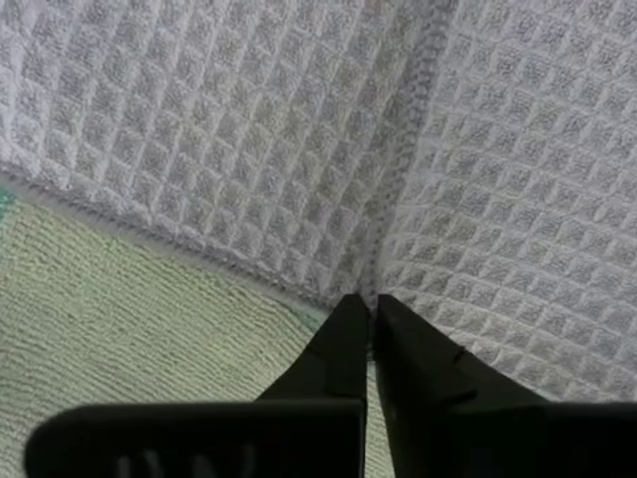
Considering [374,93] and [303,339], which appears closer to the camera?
[374,93]

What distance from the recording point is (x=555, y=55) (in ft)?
0.320

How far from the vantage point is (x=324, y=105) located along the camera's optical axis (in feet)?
0.335

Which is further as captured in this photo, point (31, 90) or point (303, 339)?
point (303, 339)

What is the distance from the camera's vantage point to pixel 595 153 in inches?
4.06

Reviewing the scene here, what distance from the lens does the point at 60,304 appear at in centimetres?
11.9

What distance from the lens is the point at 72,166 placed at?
0.104 metres

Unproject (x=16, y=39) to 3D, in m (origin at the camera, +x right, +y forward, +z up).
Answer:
(-0.067, 0.096, 0.044)

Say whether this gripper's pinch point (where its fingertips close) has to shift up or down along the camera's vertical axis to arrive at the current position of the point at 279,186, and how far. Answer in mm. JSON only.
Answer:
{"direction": "up", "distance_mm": 33}

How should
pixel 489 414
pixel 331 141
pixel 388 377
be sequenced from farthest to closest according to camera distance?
pixel 331 141, pixel 388 377, pixel 489 414

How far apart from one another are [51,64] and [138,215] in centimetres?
3.8

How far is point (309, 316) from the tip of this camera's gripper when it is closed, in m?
0.018

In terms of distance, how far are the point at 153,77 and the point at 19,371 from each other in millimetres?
92

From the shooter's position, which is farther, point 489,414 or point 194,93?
point 194,93

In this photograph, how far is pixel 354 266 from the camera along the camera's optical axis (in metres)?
0.112

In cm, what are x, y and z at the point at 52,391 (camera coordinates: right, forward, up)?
(-7.8, 12.5, -4.4)

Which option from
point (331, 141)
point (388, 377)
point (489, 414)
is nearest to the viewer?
point (489, 414)

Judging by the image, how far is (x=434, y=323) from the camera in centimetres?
11.4

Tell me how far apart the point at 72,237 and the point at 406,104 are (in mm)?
91

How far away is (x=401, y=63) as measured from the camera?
99 millimetres

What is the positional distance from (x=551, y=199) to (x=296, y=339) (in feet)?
0.253

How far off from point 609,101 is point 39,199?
14.0 cm

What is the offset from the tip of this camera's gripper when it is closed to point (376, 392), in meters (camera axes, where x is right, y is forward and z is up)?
(0.004, 0.011, -0.023)

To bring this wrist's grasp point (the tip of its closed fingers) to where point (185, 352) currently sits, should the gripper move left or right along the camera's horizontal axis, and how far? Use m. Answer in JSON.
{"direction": "left", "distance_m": 0.050}

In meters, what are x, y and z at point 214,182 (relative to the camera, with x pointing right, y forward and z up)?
(-0.026, 0.107, 0.014)

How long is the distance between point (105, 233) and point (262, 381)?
6.0 cm

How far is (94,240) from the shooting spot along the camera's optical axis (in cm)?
11.2
